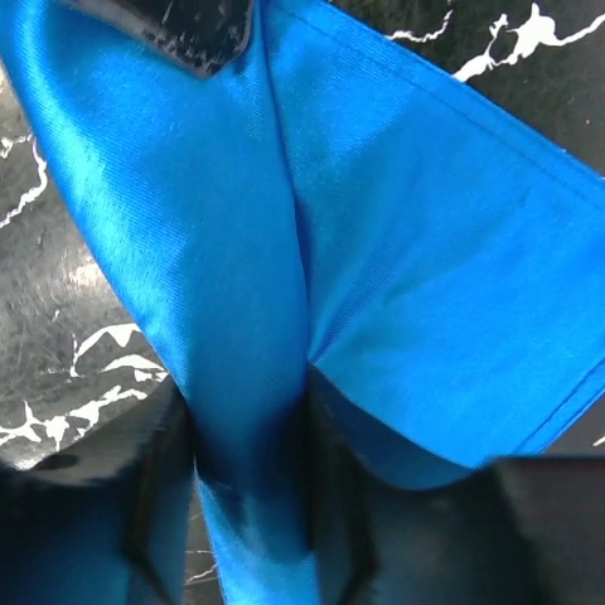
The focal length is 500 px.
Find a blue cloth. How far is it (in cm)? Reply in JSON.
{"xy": [323, 204], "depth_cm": 12.9}
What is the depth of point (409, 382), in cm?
14.8
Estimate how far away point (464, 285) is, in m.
0.136
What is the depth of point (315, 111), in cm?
12.1
